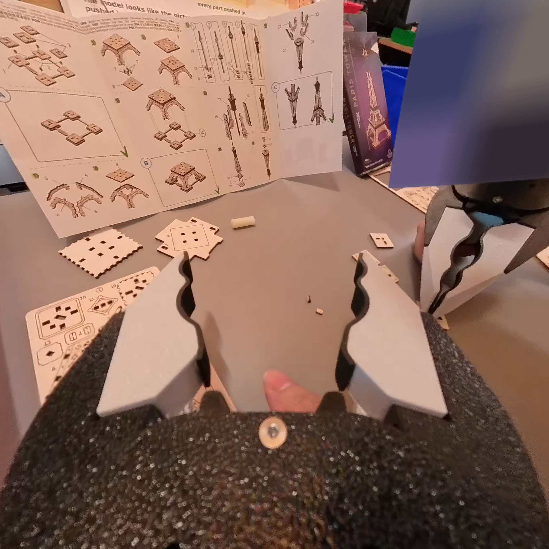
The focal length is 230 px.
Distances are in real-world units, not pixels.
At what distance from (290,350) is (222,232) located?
0.143 metres

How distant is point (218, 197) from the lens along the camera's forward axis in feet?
0.938

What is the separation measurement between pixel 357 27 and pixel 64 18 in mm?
359

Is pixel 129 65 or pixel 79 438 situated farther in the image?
pixel 129 65

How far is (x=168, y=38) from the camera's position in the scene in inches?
8.71

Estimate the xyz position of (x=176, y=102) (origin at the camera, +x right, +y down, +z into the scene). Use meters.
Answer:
(-0.101, -0.177, 0.236)

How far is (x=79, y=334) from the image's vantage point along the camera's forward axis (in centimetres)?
16.1

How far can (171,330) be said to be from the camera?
79 mm

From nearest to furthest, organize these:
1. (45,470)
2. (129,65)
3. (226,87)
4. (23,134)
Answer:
(45,470), (23,134), (129,65), (226,87)

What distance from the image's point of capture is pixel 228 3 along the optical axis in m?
0.251

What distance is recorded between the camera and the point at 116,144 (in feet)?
0.719

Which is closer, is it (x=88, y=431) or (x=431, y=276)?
(x=88, y=431)

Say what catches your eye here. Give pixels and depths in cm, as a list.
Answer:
- grey worktop [267, 208]: 28.7 cm
- folded instruction sheet [166, 104]: 23.2 cm
- punched-out part sheet [65, 320]: 16.6 cm
- pale little cylinder [243, 222]: 25.4 cm

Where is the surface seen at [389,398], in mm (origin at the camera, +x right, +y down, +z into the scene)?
(30, 32, 60)

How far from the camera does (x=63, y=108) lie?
0.627 feet

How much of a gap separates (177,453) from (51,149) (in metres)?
0.258

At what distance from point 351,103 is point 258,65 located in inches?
5.69

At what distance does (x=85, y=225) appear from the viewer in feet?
0.692
